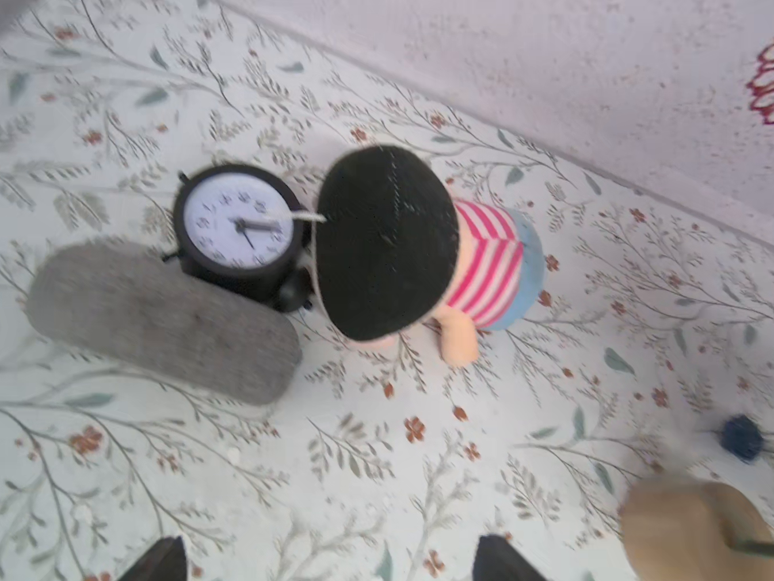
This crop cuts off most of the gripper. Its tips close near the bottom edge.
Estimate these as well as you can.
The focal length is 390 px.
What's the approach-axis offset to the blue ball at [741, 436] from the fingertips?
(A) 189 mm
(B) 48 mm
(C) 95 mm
A
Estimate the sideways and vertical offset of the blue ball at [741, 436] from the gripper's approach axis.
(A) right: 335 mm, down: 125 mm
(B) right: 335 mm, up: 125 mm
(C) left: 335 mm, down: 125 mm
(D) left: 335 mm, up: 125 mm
A
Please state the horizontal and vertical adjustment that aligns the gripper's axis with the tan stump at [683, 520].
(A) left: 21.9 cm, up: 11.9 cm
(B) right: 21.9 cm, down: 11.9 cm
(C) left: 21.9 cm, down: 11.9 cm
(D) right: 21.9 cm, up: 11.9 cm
B
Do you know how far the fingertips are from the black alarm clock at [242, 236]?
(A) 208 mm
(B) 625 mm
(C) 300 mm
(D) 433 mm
A
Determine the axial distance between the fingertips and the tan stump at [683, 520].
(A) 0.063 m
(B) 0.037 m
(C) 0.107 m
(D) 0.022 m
C
